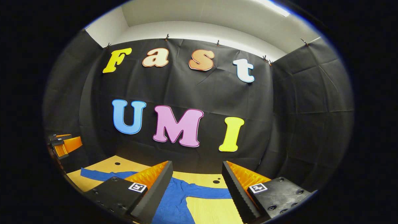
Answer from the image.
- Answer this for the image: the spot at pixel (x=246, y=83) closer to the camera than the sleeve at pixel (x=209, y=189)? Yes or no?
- no
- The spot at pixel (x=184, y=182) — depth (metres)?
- 0.610 metres or so.
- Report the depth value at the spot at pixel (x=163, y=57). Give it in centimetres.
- Maybe 75.2 centimetres.
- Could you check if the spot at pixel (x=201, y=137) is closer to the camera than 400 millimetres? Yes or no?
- no
